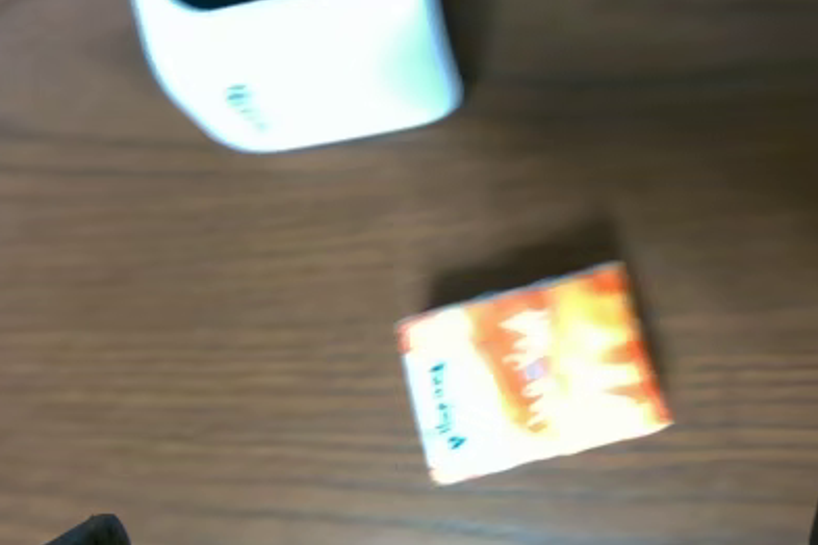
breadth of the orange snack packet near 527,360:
5.1 centimetres
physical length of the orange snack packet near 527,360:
7.2 centimetres
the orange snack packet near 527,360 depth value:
20.7 centimetres
